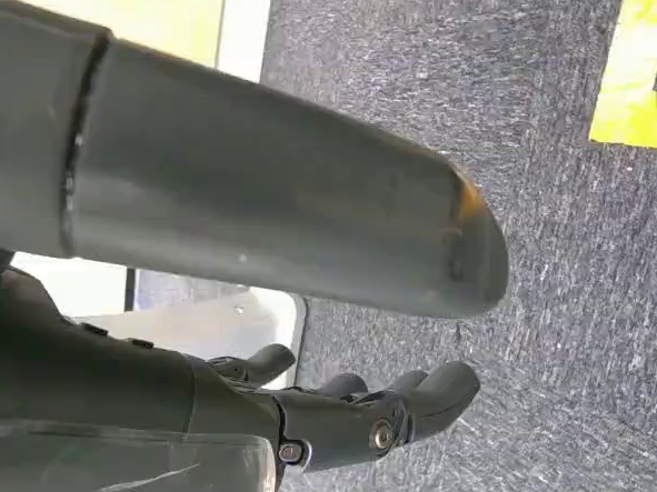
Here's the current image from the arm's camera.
From where the picture was taken, the spot at 397,72 is about 0.931 meters away.
The depth of the spot at 318,77 is 1.166 meters.
Of the spot at 607,334 and the spot at 365,19, the shallower in depth is the spot at 607,334.
From the spot at 609,66 to the spot at 318,77 it is 0.709 meters.
The spot at 365,19 and the spot at 466,487 are 0.921 meters apart.
The image puts the spot at 609,66 at a depth of 0.593 meters.
Looking at the spot at 643,180 and the spot at 466,487, what sits nearer the lens is the spot at 643,180.
